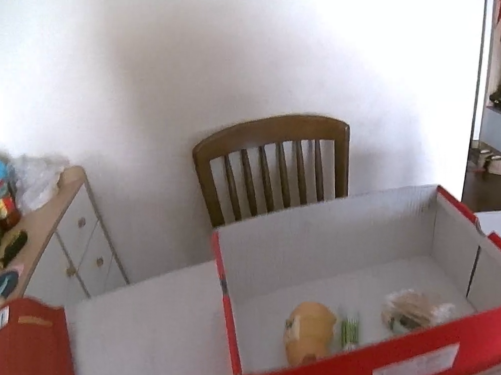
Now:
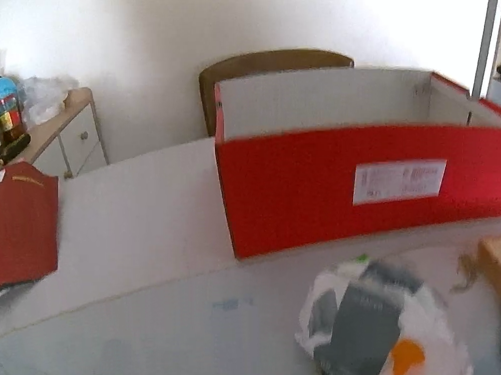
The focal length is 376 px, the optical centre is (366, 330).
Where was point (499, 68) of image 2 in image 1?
[491, 96]
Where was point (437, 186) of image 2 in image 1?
[450, 361]
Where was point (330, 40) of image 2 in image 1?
[326, 101]
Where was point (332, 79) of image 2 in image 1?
[334, 212]
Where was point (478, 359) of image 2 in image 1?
out of view
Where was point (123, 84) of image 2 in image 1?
[116, 162]
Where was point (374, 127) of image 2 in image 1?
[390, 341]
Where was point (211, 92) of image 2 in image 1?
[207, 168]
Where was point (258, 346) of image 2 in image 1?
out of view
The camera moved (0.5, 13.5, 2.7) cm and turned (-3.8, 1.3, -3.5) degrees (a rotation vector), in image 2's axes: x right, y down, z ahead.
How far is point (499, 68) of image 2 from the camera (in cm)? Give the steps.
Same point in image 1: (491, 96)
Lens distortion: too large to triangulate
Estimated depth ≈ 233.5 cm
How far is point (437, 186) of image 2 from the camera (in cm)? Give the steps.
Same point in image 1: (450, 361)
Lens distortion: too large to triangulate
Estimated depth ≈ 30.5 cm
